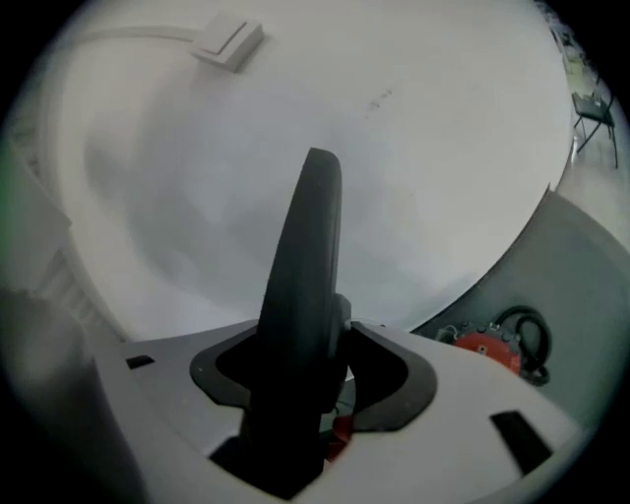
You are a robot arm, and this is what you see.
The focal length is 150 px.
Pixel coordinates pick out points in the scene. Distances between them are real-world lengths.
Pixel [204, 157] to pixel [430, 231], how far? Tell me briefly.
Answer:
Approximately 55.8 centimetres.
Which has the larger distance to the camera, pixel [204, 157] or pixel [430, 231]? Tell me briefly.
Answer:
Pixel [430, 231], it's more distant.
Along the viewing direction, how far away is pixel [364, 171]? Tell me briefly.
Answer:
It's 25.5 centimetres away.
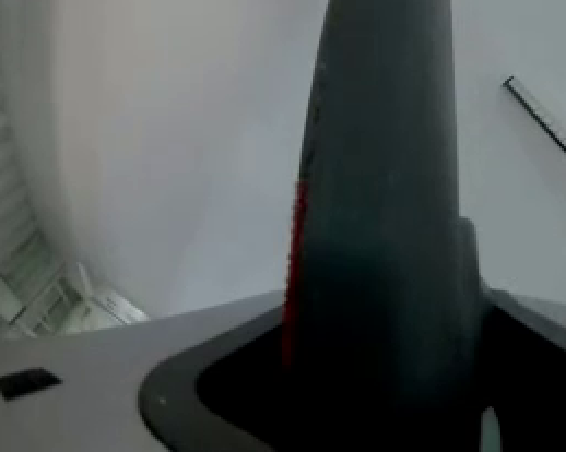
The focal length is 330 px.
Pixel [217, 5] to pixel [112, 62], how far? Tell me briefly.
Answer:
Approximately 46.7 centimetres.
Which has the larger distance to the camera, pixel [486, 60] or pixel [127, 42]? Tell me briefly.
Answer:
Pixel [127, 42], it's more distant.
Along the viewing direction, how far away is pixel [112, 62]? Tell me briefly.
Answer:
It's 92.1 centimetres away.
